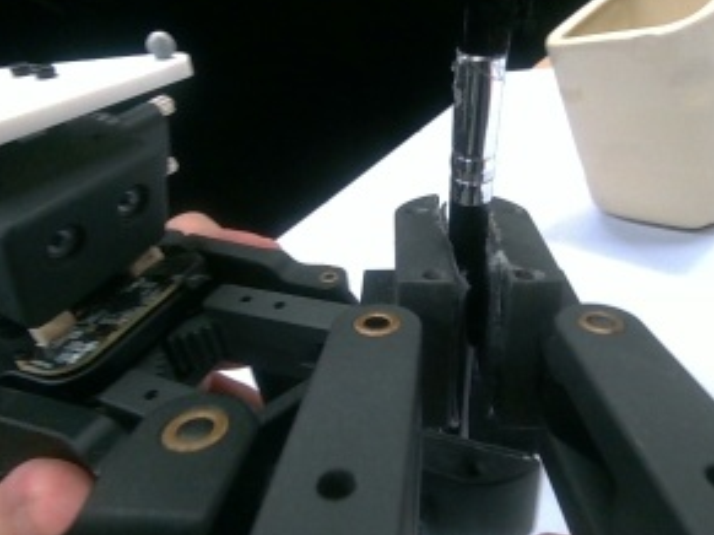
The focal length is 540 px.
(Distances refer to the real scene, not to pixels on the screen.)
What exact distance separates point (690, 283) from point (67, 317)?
0.243 metres

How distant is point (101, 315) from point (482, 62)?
0.108 metres

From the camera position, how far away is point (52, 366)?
12.4 cm

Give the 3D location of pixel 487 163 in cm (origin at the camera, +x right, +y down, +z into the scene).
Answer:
(2.3, -1.8, 9.1)

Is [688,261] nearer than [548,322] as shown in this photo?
No

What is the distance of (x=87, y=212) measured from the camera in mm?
127

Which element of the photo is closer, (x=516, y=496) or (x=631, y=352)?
(x=631, y=352)

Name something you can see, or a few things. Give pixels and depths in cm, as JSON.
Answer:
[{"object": "thin black brush", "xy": [472, 121], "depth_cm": 8.7}]

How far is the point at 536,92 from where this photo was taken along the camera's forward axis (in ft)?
1.598

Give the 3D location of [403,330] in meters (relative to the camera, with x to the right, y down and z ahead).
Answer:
(0.007, 0.009, 0.074)

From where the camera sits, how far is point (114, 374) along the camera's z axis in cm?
12.9

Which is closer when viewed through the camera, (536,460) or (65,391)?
(536,460)

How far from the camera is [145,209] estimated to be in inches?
5.69

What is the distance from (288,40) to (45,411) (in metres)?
0.992

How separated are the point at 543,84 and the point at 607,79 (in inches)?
11.32

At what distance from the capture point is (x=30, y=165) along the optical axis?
0.122m

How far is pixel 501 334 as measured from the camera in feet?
0.267

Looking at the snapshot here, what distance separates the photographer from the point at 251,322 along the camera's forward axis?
14.1cm
